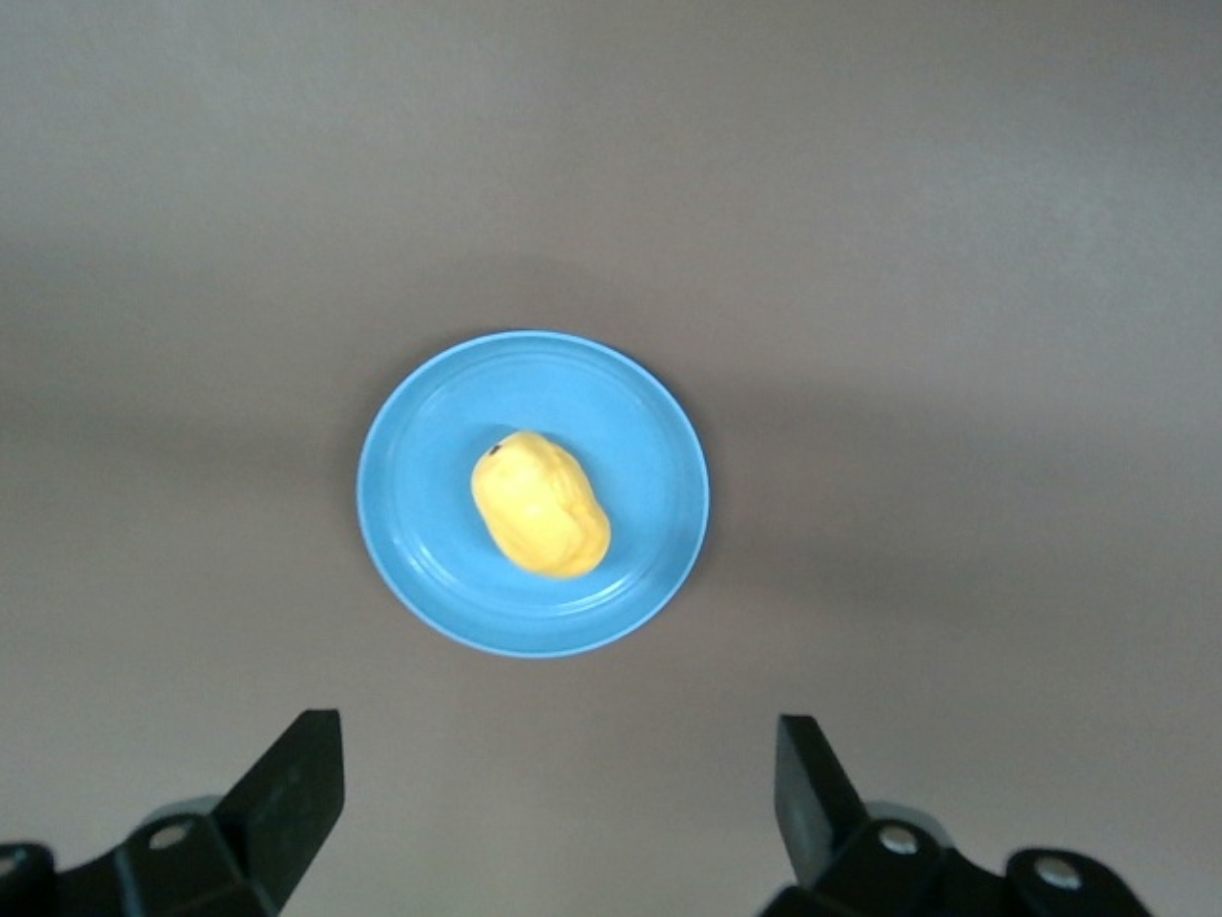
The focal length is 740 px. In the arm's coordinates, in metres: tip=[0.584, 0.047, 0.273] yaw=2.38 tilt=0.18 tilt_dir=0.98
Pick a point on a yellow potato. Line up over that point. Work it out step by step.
Yellow potato: pixel (531, 491)
Going straight down, the gripper lands at: (576, 429)
Gap right in the picture ≈ -0.023 m
Gap up in the picture ≈ -0.021 m
Picture right, in the arm's axes = (cos(yaw), sin(yaw)) = (cos(2.38), sin(2.38)) = (-0.724, 0.690)
Picture up, in the arm's axes = (-sin(yaw), cos(yaw)) = (-0.690, -0.724)
Move = gap right * picture right + gap up * picture up = -0.023 * (-0.724, 0.690) + (-0.021) * (-0.690, -0.724) = (0.031, -0.001) m
New position = tip + move = (0.584, 0.047) + (0.031, -0.001) = (0.615, 0.046) m
Length of the move = sqrt(0.031^2 + (-0.001)^2) = 0.031 m
Lined up to begin with (within 0.02 m)? 0.031 >= 0.02, so no
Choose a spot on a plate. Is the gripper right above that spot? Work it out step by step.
Plate: pixel (562, 386)
Going straight down, the gripper lands at: (576, 429)
Gap right in the picture ≈ -0.007 m
Gap up in the picture ≈ 0.025 m
Picture right, in the arm's axes = (cos(yaw), sin(yaw)) = (cos(2.38), sin(2.38)) = (-0.724, 0.690)
Picture up, in the arm's axes = (-sin(yaw), cos(yaw)) = (-0.690, -0.724)
Move = gap right * picture right + gap up * picture up = -0.007 * (-0.724, 0.690) + 0.025 * (-0.690, -0.724) = (-0.012, -0.023) m
New position = tip + move = (0.584, 0.047) + (-0.012, -0.023) = (0.572, 0.024) m
Length of the move = sqrt((-0.012)^2 + (-0.023)^2) = 0.026 m
Lined up (within 0.02 m)? 0.026 >= 0.02, so no
